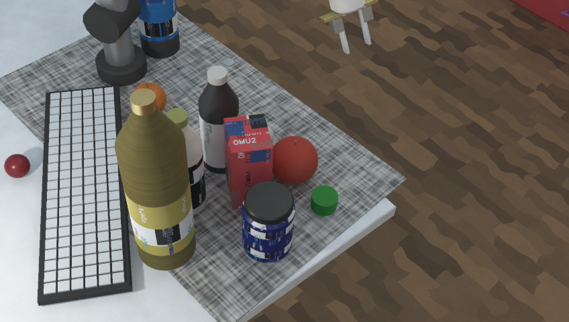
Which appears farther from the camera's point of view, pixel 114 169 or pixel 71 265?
pixel 114 169

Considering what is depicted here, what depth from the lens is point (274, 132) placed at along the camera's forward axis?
1164 millimetres

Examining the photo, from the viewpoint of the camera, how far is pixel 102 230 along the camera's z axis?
99.1 cm

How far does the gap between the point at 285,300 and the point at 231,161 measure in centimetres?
76.1

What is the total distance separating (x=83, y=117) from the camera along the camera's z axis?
3.757 feet

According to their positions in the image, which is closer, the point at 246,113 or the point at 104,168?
the point at 104,168

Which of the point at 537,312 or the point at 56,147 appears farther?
the point at 537,312

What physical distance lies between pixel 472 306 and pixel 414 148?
21.26 inches

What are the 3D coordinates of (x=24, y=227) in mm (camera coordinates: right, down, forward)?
(-403, 102, 1011)

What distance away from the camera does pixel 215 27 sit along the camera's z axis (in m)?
2.34

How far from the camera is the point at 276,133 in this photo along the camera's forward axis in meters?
1.16

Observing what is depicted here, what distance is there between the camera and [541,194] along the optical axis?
189.3 cm

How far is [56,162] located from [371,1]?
56.9 cm

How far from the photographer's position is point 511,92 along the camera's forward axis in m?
2.18

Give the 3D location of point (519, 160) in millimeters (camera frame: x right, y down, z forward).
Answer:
(712, -1, 1976)

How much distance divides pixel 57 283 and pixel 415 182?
1203 millimetres

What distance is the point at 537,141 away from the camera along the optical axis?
203.1 centimetres

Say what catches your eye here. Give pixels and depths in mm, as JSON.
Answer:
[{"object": "bottle", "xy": [156, 184], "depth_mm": 817}, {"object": "box", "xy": [246, 155], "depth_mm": 955}, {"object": "ball", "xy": [17, 166], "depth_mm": 1046}, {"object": "cylinder", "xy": [324, 200], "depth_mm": 1035}]
